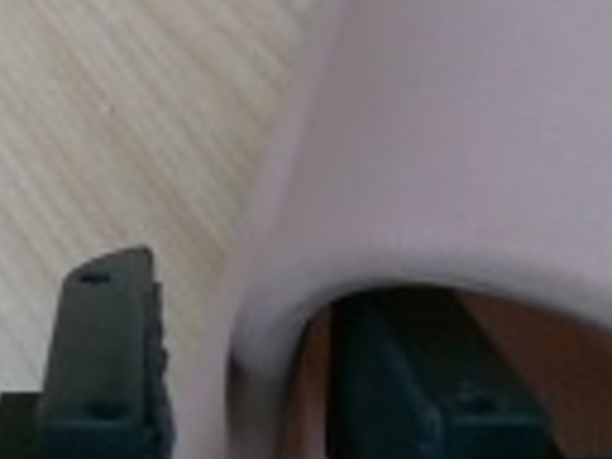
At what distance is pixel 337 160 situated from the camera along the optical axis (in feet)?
0.242

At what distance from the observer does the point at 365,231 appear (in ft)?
0.216

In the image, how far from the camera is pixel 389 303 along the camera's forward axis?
0.284ft

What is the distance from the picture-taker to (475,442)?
7.2 centimetres

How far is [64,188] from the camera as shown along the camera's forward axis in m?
0.154

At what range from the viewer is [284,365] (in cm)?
7.8

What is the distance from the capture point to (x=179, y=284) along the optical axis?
0.500 ft

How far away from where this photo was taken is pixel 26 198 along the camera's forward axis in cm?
15.3

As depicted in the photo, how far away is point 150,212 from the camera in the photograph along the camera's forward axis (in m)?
0.153
